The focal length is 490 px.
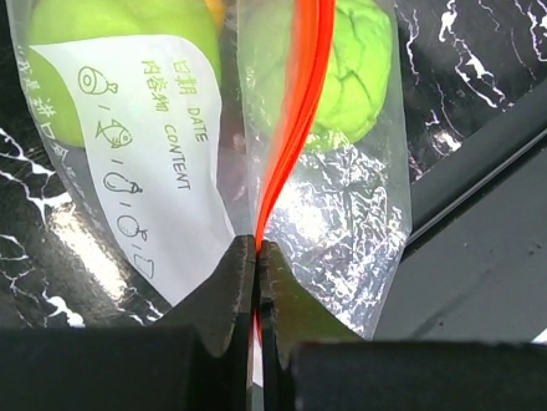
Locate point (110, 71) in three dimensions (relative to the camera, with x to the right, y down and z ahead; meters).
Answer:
(-0.054, -0.044, 0.157)

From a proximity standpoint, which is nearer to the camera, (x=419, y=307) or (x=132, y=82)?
(x=132, y=82)

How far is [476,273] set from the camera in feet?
1.18

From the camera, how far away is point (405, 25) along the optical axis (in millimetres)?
326

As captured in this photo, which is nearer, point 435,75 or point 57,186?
point 57,186

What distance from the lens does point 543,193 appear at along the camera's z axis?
14.39 inches

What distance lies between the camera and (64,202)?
0.29 m

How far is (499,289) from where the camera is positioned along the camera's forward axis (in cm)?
36.6

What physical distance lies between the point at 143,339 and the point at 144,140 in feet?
0.44

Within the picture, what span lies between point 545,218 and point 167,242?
312mm

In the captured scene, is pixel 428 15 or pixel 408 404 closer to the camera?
pixel 408 404

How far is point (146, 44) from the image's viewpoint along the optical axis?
160 mm

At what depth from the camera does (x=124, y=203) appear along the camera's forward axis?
170 millimetres

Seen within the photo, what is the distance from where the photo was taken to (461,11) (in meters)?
0.33

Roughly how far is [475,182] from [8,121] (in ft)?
1.03

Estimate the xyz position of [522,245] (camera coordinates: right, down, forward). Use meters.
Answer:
(0.187, 0.030, 0.366)

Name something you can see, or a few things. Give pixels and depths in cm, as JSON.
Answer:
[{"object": "black rail", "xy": [536, 170], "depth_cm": 36.3}]

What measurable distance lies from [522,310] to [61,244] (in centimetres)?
33.3
